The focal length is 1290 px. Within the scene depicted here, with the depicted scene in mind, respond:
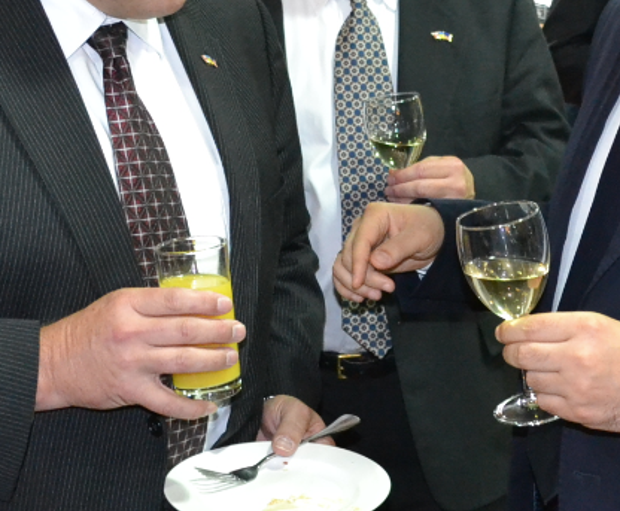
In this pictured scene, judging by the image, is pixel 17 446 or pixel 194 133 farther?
pixel 194 133

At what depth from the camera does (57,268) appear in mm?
1834

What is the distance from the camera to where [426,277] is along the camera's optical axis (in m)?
2.28

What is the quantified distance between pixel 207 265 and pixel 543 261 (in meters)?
0.46

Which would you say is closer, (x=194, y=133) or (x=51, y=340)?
(x=51, y=340)

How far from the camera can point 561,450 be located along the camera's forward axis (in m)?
1.83

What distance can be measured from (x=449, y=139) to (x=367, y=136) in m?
0.27

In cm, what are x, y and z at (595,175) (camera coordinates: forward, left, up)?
(196, -44, 12)

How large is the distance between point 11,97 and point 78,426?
474 millimetres

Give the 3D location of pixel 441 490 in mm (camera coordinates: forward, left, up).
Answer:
(2673, -271, -481)

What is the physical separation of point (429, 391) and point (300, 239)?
44 cm

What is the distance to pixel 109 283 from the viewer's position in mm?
1853

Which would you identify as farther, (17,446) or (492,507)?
(492,507)

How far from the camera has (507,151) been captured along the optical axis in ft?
9.42

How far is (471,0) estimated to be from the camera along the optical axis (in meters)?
2.87

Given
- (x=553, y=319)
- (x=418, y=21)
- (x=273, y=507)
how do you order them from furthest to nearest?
(x=418, y=21)
(x=273, y=507)
(x=553, y=319)

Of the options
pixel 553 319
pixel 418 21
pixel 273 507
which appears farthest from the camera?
pixel 418 21

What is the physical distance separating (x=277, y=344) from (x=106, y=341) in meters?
0.67

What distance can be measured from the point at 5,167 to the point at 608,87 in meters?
0.94

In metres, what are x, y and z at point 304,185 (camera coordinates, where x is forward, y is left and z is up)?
(2.73, 0.01, 0.15)

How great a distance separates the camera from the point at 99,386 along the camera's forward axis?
1.73m

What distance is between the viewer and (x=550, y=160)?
2819mm

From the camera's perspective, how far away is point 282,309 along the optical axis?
2.36 m
